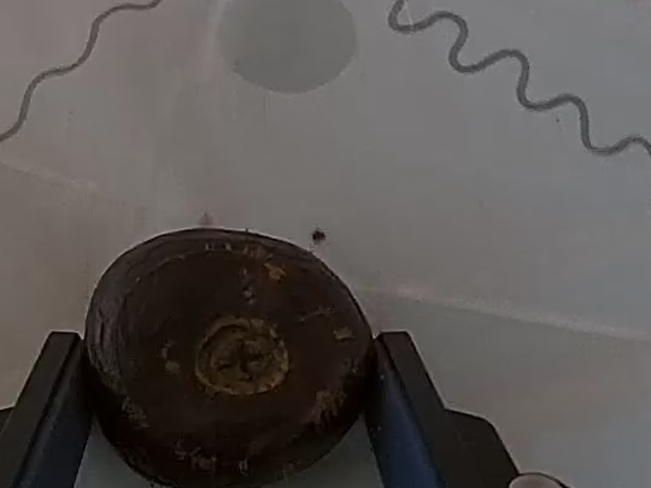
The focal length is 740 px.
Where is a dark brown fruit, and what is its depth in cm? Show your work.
Location: (226, 342)
Endpoints: (93, 376), (371, 337)
Apparent size = √((371 − 93)² + (376 − 337)²) = 281 px
Actual size ≈ 4.3 cm
Depth = focal length × actual size / apparent size = 740 × 4.3 / 281 = 11.3 cm
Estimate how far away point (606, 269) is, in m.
0.13
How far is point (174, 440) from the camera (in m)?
0.10
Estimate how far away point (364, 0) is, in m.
0.17
